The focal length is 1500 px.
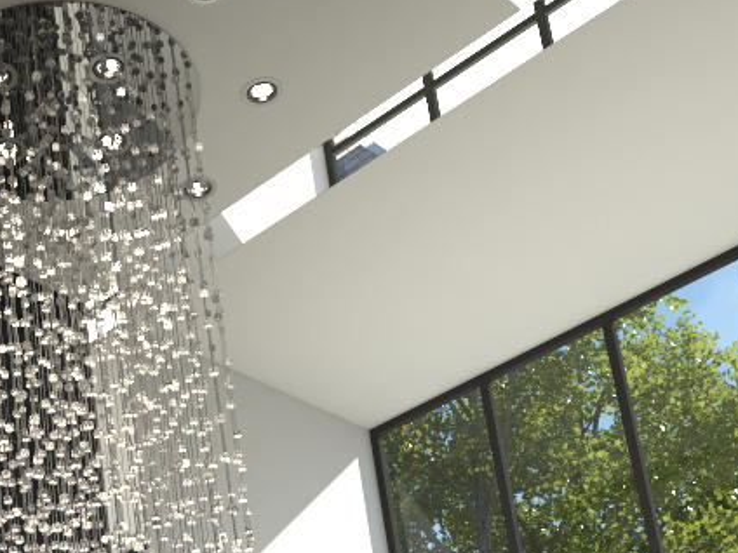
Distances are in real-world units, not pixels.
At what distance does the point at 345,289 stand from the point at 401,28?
2009 mm

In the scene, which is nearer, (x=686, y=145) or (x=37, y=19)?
(x=37, y=19)

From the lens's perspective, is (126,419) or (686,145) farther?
(686,145)

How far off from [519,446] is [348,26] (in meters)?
3.41

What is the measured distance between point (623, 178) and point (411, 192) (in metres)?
1.11

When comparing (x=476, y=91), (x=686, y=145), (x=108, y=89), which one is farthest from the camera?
(x=686, y=145)

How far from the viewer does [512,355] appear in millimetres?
9814

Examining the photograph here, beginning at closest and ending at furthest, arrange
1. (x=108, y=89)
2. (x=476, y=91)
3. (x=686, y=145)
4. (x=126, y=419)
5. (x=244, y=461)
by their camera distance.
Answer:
(x=126, y=419), (x=108, y=89), (x=476, y=91), (x=686, y=145), (x=244, y=461)

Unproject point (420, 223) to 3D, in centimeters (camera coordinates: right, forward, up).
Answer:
(26, 842, 26)

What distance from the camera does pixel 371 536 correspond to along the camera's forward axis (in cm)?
980

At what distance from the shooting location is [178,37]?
6.92 m

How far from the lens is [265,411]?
9.44 m

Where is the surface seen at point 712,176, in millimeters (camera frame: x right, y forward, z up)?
(1757, 8551, 459)

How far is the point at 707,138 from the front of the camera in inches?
325

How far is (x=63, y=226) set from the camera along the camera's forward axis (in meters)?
6.20

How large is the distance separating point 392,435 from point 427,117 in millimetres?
3077

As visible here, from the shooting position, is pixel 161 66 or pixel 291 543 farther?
pixel 291 543

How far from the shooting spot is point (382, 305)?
9.04 meters

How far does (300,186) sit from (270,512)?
6.81 feet

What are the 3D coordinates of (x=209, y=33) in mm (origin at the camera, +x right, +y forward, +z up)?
(-694, 6949, 999)

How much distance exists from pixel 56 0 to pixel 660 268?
409 cm

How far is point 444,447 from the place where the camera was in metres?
9.94

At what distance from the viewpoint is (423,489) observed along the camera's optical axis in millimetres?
9918
